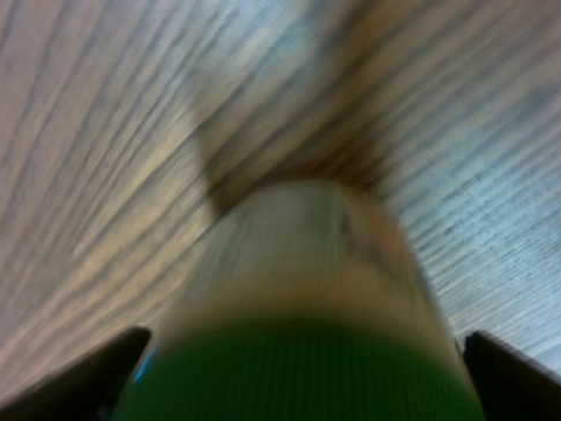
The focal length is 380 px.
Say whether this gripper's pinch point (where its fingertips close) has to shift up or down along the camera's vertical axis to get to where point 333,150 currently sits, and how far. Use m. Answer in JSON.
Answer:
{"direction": "up", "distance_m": 0.053}

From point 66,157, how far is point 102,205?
2.0 centimetres

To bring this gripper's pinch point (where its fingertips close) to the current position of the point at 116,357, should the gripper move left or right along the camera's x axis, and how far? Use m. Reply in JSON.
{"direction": "left", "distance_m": 0.040}

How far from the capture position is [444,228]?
0.415 feet

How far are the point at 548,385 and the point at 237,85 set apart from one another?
103 mm

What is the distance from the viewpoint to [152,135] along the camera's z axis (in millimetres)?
125

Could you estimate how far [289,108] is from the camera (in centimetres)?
11.4

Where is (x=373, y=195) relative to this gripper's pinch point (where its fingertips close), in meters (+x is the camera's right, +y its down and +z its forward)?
(0.023, -0.039, 0.029)

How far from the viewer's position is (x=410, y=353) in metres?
0.061

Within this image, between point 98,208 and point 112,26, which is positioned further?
point 98,208

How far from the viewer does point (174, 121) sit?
0.400 feet

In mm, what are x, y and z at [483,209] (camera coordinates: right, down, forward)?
(68, 0, 121)

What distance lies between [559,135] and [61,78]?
0.496ft

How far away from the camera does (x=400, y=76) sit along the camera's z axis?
10.5 centimetres

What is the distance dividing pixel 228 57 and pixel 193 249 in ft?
0.234

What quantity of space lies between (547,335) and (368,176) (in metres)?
0.102

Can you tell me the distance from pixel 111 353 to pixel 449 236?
10.7 centimetres

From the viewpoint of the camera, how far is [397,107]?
10.9cm

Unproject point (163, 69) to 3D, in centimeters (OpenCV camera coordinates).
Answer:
(-3.4, -4.2, 11.4)

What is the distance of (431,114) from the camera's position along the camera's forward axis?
0.108 meters

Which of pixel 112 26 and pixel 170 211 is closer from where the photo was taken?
pixel 112 26

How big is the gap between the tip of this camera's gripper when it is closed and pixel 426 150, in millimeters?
68

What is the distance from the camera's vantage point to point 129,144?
0.421 feet

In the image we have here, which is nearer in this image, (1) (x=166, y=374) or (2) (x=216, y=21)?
(1) (x=166, y=374)

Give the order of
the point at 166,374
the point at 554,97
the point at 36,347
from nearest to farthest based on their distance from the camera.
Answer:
1. the point at 166,374
2. the point at 554,97
3. the point at 36,347

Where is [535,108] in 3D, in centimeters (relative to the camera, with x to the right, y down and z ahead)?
(7.4, -3.0, 10.3)

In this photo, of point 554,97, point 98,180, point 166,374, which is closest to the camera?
point 166,374
